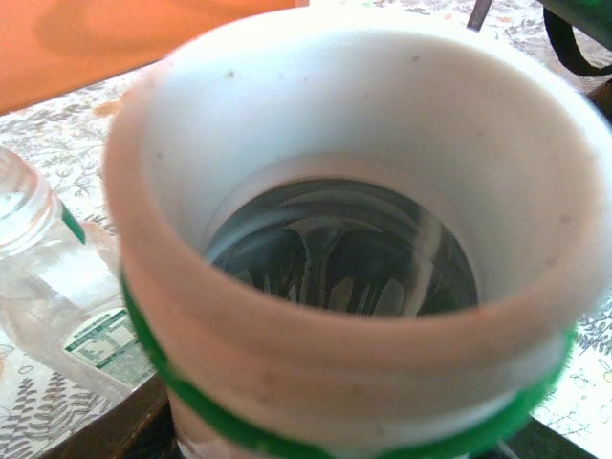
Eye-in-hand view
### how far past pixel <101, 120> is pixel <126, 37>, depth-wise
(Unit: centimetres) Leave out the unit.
8.0

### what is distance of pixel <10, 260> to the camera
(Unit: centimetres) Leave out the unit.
13.7

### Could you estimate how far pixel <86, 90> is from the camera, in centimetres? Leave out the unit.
45.7

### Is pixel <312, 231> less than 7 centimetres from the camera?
No.

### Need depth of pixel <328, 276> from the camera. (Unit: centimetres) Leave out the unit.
11.4

